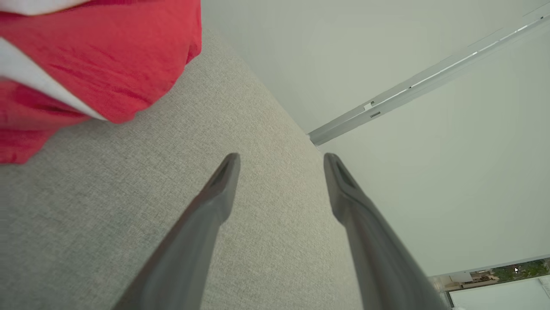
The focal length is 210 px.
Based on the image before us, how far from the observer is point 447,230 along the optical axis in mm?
1019

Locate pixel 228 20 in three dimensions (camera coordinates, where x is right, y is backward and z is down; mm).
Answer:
(-140, -632, -388)

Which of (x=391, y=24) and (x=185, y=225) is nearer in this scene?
(x=185, y=225)

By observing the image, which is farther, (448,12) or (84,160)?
(448,12)

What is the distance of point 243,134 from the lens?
10.71 inches

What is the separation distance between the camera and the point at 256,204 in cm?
23.6

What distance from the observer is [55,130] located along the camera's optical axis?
0.410 feet

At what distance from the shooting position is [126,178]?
0.492 ft

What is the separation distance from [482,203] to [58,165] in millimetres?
1305

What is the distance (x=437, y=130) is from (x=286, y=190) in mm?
723

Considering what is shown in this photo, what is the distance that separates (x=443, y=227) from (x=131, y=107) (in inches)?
52.74

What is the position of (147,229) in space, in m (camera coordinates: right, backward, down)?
(-0.091, -0.147, 0.058)

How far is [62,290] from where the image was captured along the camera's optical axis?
0.106m

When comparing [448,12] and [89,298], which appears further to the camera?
[448,12]

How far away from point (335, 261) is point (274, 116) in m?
0.252

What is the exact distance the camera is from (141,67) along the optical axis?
135mm

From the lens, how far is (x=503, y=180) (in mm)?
787

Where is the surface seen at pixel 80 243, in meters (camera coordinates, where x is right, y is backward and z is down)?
(-0.115, -0.119, 0.057)

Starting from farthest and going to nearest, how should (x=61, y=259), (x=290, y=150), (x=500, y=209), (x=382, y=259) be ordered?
(x=500, y=209), (x=290, y=150), (x=61, y=259), (x=382, y=259)

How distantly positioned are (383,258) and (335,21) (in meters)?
0.671

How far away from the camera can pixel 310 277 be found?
0.252 meters

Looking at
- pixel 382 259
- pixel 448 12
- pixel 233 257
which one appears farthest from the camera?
pixel 448 12

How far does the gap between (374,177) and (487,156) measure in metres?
0.403
